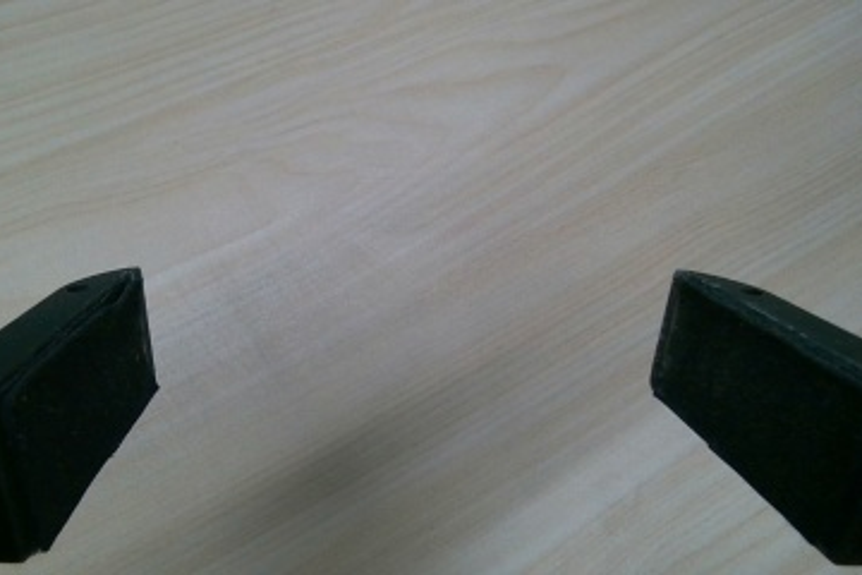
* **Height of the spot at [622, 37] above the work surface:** 0 mm
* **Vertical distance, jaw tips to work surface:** 51 mm
